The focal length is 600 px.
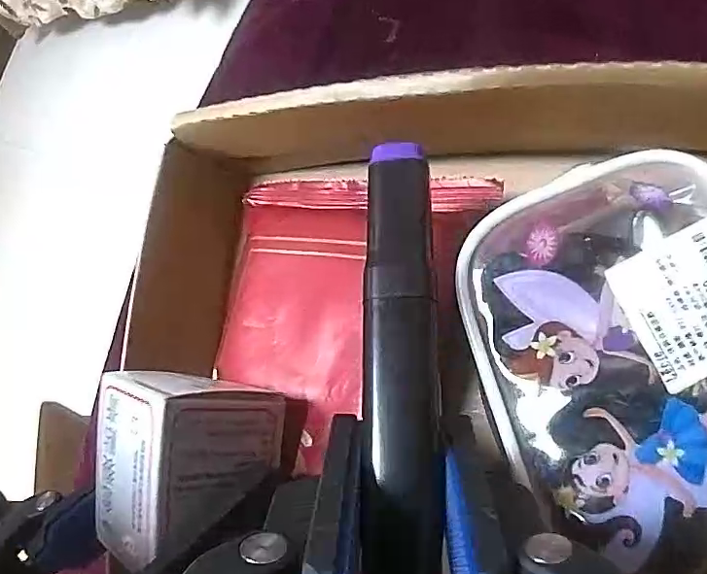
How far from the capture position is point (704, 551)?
0.302ft

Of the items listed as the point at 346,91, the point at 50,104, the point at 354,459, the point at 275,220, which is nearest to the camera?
the point at 354,459

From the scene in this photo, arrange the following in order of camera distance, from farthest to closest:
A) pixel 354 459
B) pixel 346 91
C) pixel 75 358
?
pixel 75 358 → pixel 346 91 → pixel 354 459

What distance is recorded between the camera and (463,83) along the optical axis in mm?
133

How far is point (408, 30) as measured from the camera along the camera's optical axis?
193 mm

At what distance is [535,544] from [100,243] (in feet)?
5.487

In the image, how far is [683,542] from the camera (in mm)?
94

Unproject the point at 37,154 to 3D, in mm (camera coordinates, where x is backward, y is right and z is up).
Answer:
(-1909, -1146, 468)

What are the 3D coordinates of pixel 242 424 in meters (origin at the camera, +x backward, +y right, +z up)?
(-0.137, -0.026, -0.032)

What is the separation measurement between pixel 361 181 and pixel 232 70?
0.326 feet

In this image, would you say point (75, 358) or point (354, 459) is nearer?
point (354, 459)

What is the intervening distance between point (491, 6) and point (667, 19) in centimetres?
5.9

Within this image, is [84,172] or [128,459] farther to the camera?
[84,172]

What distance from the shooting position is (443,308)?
14.3 cm

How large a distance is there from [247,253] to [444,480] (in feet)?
0.326

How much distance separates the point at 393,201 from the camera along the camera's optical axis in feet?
0.399

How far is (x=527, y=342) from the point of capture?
11.7 cm

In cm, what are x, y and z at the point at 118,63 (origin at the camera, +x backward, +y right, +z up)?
(-172.1, -76.3, 70.9)

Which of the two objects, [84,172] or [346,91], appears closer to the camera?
[346,91]

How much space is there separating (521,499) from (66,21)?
8.292ft

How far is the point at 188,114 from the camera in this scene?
0.177 m

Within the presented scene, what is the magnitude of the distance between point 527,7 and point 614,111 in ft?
0.222

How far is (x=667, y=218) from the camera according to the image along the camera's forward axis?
0.111m
